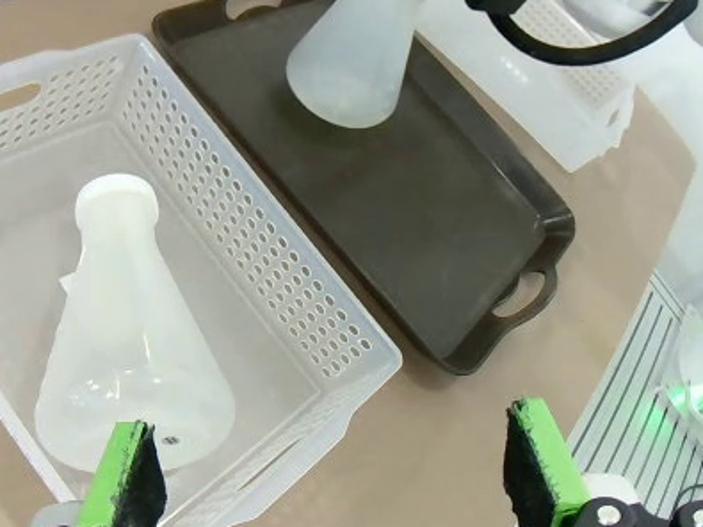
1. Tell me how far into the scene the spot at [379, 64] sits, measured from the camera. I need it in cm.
It's 50.7 cm away.
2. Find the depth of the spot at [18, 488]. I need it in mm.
Roughly 311 mm.
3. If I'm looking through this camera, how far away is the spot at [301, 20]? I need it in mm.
Estimated at 625 mm.
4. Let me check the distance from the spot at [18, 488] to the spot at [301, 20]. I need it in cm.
Looks like 50.7 cm.
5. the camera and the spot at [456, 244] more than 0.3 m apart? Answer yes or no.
Yes
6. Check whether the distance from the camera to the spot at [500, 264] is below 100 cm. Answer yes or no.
Yes
